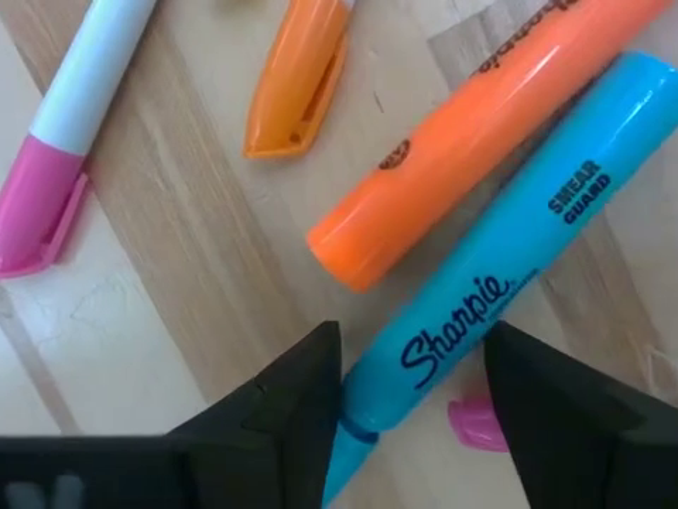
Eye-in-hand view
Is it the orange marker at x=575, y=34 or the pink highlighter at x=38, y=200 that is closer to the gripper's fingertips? orange marker
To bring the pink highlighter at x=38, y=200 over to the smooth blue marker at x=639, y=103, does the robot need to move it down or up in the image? up
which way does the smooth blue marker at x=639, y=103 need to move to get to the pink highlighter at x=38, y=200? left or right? left
